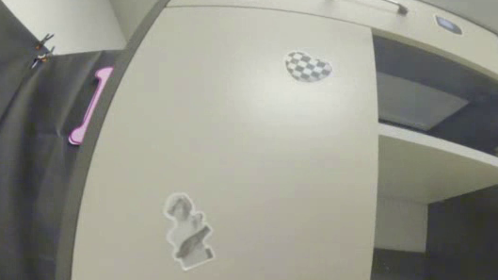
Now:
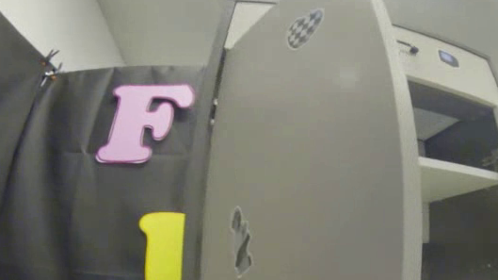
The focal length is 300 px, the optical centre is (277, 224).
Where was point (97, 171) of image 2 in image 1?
[68, 153]
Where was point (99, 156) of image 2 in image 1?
[72, 139]
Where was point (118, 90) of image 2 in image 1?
[99, 72]
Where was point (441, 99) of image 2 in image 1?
[445, 72]
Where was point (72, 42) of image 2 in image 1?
[71, 27]
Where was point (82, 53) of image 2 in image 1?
[80, 37]
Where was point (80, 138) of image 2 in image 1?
[57, 119]
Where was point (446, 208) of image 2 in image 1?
[447, 211]
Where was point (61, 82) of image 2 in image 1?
[50, 64]
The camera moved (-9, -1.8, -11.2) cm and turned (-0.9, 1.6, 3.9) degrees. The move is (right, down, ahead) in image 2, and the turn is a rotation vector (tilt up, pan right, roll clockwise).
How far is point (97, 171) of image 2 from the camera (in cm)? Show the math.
Match in image 1: (68, 153)
Lens distortion: too large to triangulate
Estimated depth ≈ 78.0 cm
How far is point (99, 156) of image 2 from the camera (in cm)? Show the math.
Match in image 1: (72, 139)
Lens distortion: too large to triangulate
Estimated depth ≈ 78.8 cm
